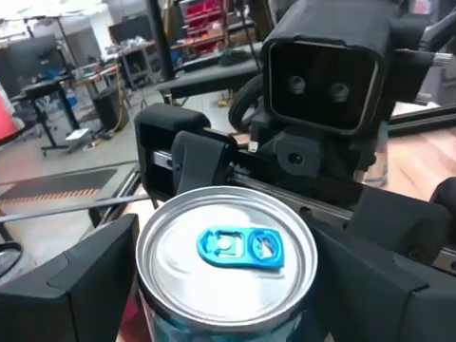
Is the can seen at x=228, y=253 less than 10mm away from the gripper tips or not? No.
